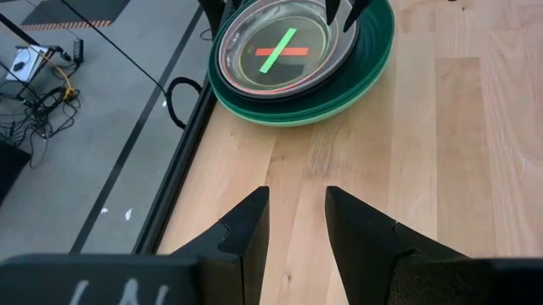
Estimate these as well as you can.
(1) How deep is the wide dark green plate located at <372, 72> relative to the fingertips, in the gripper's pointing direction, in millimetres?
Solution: Still 235 mm.
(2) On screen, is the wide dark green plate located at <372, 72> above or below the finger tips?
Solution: The wide dark green plate located at <372, 72> appears above the finger tips in the photo.
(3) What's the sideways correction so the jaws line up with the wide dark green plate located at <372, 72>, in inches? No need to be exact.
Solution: About 4 in right, I think.
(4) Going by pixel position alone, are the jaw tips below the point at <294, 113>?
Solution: Yes.
